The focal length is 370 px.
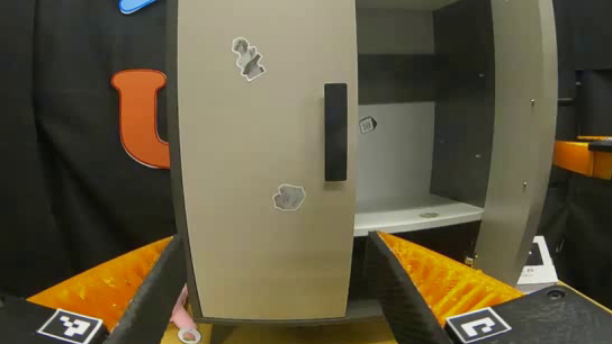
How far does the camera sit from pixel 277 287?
56.3cm

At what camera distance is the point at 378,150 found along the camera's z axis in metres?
0.78

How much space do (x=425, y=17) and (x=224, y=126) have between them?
0.54m

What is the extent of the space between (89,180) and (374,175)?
75.1cm

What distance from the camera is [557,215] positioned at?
3.058ft

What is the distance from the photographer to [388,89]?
0.74 meters

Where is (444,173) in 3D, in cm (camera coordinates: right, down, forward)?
(29.5, 1.6, 73.6)

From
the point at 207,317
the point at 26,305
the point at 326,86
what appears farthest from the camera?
the point at 207,317

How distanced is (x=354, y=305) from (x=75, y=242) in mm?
829

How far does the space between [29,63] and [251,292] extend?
0.84 m

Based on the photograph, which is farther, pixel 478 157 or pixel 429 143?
pixel 429 143

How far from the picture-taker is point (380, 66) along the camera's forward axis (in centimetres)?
72.2

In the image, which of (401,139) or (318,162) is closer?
(318,162)

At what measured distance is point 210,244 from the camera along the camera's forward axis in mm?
525

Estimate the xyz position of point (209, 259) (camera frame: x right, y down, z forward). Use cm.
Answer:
(-14.3, 16.0, 53.5)

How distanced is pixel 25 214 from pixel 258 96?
30.91 inches

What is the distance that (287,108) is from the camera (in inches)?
18.44

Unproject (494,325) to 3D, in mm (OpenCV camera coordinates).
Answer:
(50, 51, 81)

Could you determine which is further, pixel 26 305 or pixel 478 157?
pixel 478 157

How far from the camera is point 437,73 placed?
2.352 ft

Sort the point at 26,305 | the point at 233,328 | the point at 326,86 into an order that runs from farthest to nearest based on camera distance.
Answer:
the point at 233,328 > the point at 326,86 > the point at 26,305

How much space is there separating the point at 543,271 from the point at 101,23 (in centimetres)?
132.7

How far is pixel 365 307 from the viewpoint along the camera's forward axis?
63.4cm
